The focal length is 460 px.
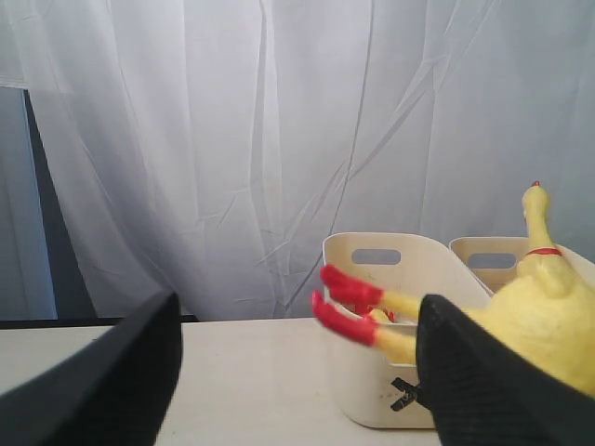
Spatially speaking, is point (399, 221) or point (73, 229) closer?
point (399, 221)

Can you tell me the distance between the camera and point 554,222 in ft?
2.910

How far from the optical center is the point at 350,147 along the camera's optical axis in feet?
2.594

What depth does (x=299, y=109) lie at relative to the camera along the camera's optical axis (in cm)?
76.3

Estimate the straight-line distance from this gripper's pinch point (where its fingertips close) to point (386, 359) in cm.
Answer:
39.4

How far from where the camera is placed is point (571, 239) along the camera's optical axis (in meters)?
0.903

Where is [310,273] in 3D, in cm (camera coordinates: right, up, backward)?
(2.6, -13.8, -88.2)

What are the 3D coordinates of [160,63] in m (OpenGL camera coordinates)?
(-0.219, 0.223, -0.741)

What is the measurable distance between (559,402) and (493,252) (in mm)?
676

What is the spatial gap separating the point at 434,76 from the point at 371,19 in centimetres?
14.2

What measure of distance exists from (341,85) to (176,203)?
1.181 ft

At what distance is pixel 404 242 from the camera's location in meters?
0.698

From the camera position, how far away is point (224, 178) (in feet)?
2.650

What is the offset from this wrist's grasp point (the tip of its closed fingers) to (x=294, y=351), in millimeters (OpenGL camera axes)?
(-5, -180, -530)

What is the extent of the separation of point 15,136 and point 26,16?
24.7 centimetres

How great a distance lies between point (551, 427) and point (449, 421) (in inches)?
1.49

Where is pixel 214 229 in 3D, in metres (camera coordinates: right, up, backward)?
(-0.153, -0.052, -0.849)

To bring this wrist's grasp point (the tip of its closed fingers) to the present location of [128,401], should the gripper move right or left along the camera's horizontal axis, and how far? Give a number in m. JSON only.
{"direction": "left", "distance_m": 0.033}

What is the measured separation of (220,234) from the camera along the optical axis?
852 mm

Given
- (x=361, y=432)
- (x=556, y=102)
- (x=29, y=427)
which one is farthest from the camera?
(x=556, y=102)

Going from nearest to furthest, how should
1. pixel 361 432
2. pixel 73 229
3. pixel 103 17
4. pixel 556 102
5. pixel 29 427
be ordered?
pixel 29 427, pixel 361 432, pixel 103 17, pixel 556 102, pixel 73 229

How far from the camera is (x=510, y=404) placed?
2.85 inches

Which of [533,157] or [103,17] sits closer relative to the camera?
[103,17]

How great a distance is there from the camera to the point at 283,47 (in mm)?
730

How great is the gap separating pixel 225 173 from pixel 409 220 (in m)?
0.349

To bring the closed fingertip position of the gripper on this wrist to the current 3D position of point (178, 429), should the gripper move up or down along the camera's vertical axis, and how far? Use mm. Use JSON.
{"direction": "down", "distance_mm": 220}
